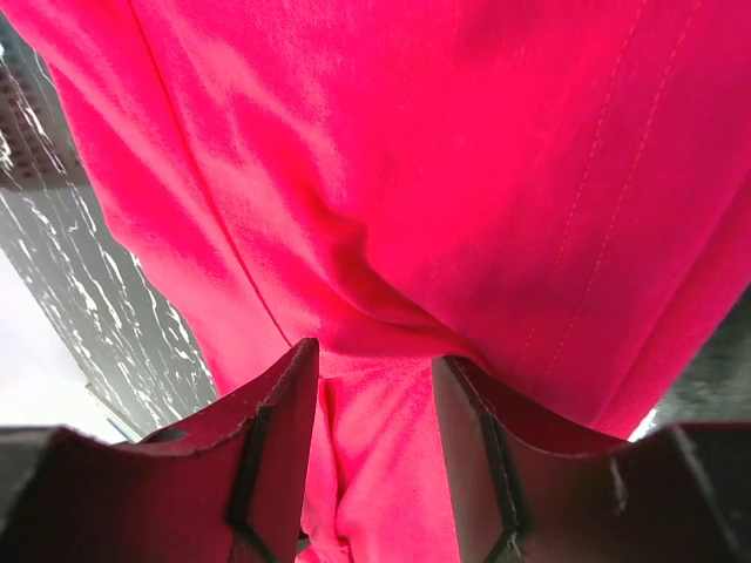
From the tips of the fingers, how far is it to the red cloth at (507, 184), in centimeters? Just the number. Answer: 7.0
